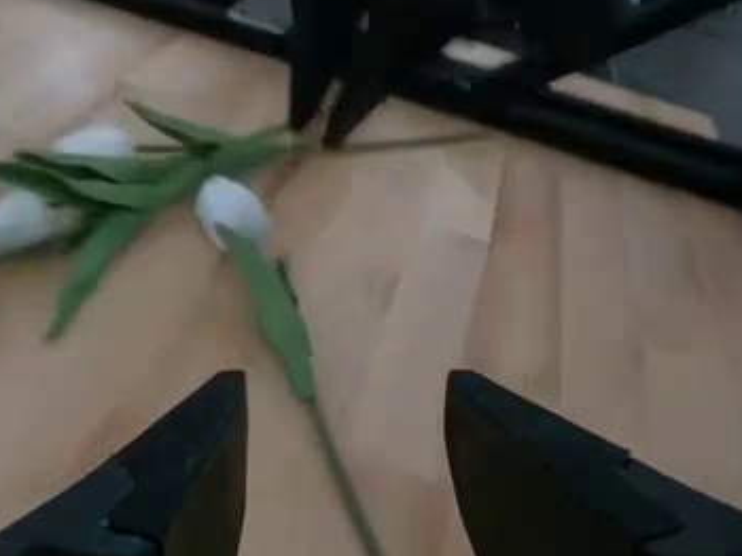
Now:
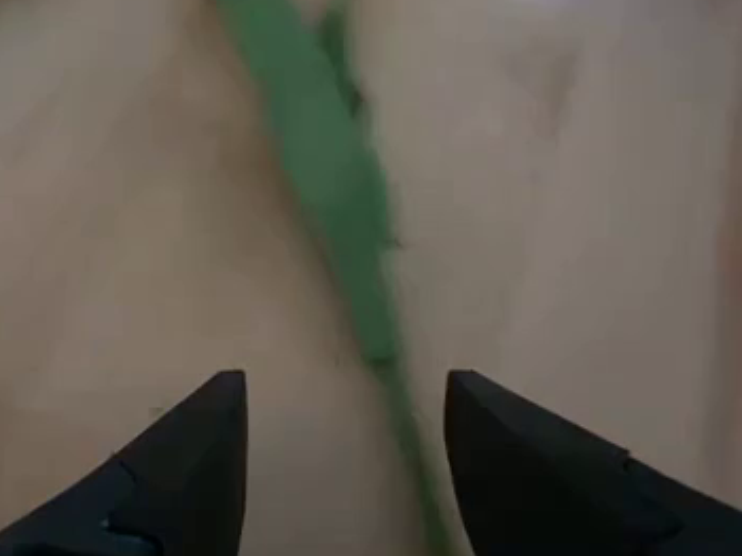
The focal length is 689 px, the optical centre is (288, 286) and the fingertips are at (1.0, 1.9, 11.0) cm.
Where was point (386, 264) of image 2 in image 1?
[309, 362]
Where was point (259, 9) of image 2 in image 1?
[248, 262]
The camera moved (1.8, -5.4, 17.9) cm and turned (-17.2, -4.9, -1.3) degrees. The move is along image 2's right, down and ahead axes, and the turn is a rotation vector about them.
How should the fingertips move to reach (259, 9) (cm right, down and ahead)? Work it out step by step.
In image 1: (248, 262)
Lens distortion: small
Corrected for the turn = (248, 262) rotated by (17.2, 4.9, 1.3) degrees = (310, 46)
Parallax in x = 310 − 259 = 51 px
Pixels from centre = 310 − 288 = 22 px
Depth = (focal length × move right − pixels from centre × move ahead) / parallax = (689 × 1.8 − 22 × 17.9) / 51 = (1240.2 − 393.8) / 51 = 846.4 / 51 = 16.6 cm
Right of the camera = (x − centre x) × depth / focal length = (259 − 288) × 16.6 / 689 = -0.7 cm
Down from the camera = (y − centre y) × depth / focal length = (9 − 286) × 16.6 / 689 = -6.7 cm
From the fingertips = (right, down, depth) − fingertips = (-0.7, -6.7, 16.6) − (1.0, 1.9, 11.0) = (-1.7, -8.6, 5.6) cm
Between the fingers? no
